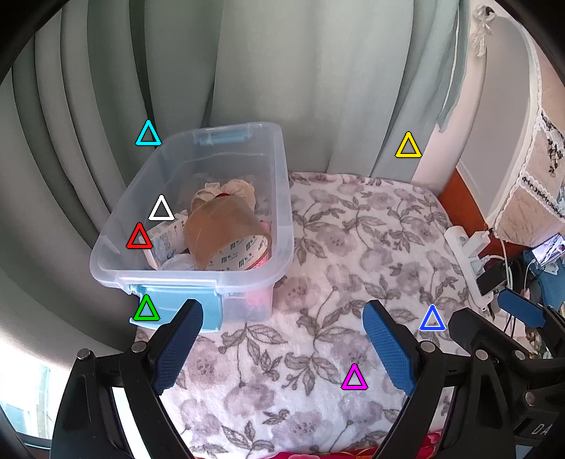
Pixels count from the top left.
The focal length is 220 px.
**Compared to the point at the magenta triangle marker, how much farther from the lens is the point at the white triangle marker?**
0.068 m

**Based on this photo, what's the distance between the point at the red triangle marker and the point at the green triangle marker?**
0.117 m

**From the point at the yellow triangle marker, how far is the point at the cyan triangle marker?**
0.569 m

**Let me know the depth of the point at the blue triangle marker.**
0.279 m

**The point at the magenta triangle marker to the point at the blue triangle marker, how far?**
0.168 m

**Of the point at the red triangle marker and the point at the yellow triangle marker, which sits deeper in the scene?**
the point at the yellow triangle marker

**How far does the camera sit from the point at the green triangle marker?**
0.172 m

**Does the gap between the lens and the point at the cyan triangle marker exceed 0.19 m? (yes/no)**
yes

